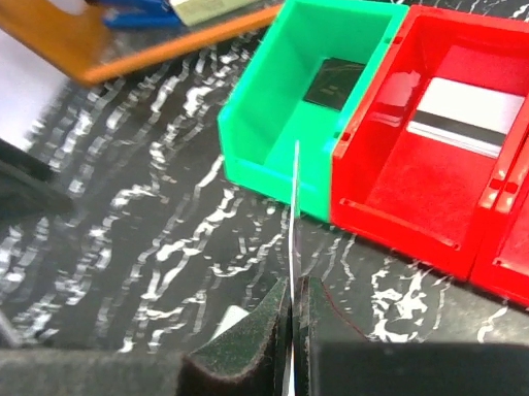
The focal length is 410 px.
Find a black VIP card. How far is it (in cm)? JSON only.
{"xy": [336, 77], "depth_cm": 41.8}
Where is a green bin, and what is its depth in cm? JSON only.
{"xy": [319, 29], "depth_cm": 39.4}
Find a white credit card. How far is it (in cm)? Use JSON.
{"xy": [463, 116], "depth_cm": 35.2}
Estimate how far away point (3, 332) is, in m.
0.493
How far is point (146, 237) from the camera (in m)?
0.454
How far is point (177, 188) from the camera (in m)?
0.458
